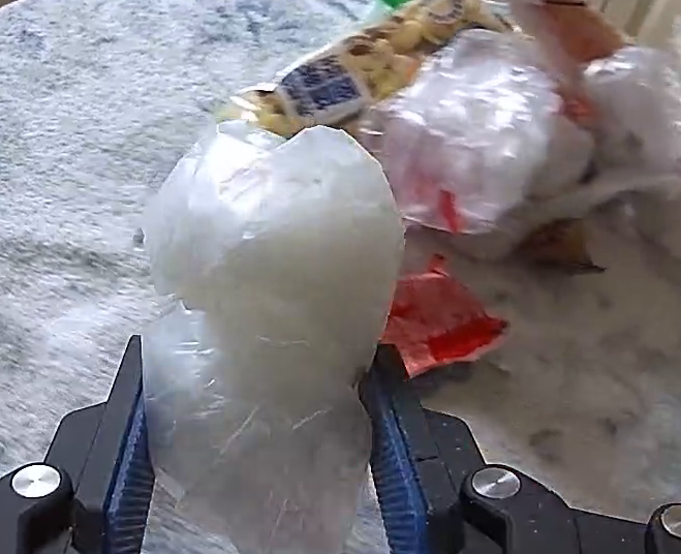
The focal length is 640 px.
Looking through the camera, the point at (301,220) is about 107 mm away.
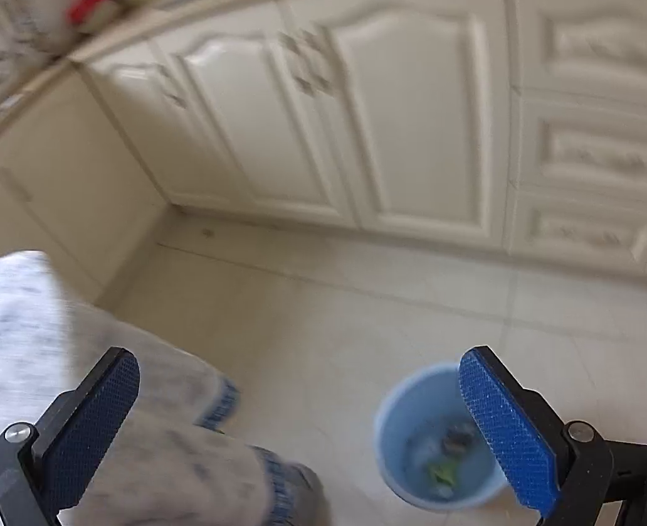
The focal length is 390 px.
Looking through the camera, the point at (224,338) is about 1077 mm away.
